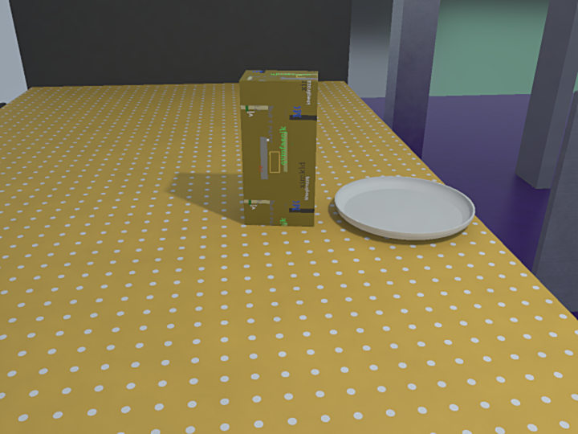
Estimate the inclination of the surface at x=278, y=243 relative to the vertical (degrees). 90
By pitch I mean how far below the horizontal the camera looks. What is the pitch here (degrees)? 26
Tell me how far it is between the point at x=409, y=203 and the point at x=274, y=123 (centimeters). 22.6
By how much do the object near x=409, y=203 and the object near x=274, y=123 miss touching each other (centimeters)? 2.6
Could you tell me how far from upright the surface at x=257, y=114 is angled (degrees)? 0
